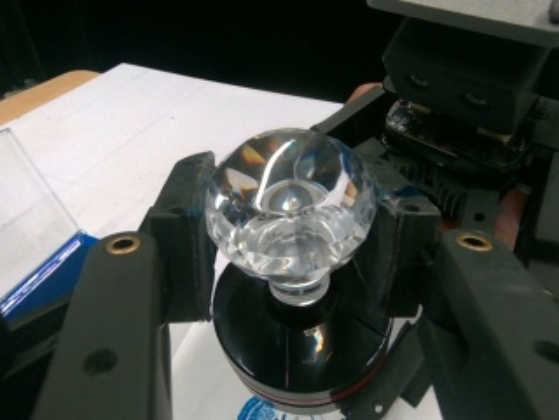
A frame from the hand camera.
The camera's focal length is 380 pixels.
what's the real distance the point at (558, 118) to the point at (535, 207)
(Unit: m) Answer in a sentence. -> The 3D distance between the point at (558, 118) and the point at (535, 207) comes to 0.034 meters.
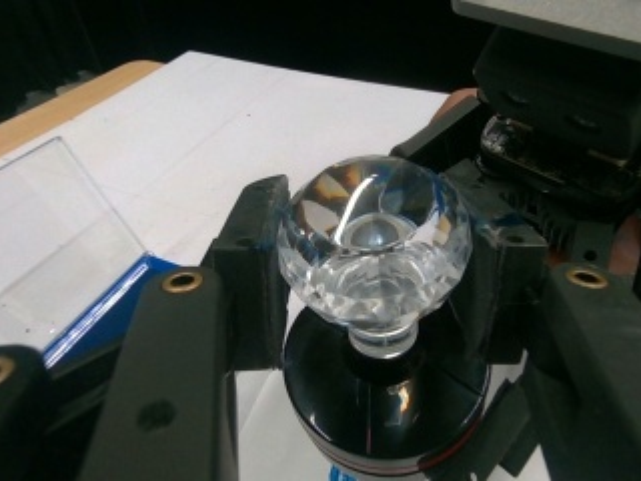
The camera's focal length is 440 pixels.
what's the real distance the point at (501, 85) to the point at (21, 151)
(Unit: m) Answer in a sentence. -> The 3D distance between the point at (501, 85) and the point at (21, 151) comes to 0.444 meters.
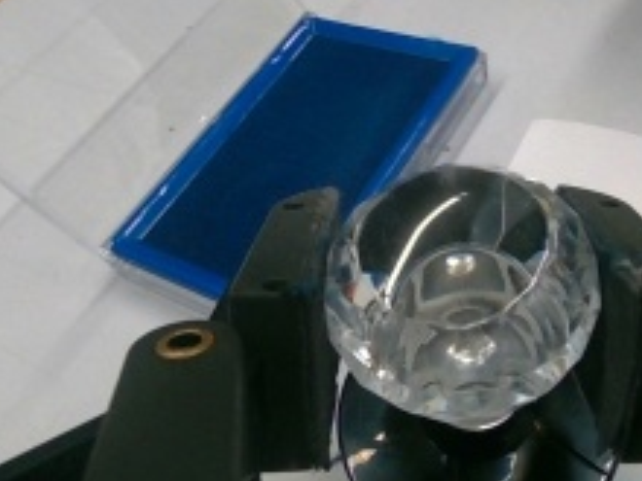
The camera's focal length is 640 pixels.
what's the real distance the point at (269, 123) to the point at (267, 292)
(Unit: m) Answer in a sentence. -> The 3D distance between the point at (269, 123) and the point at (267, 292) comes to 0.180 meters.
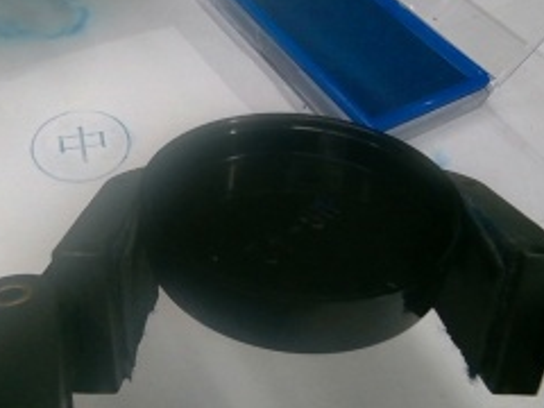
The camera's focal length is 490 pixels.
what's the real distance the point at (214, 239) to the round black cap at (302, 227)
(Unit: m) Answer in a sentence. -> The 3D distance between the point at (214, 239) and the round black cap at (302, 227) comes to 0.020 meters.
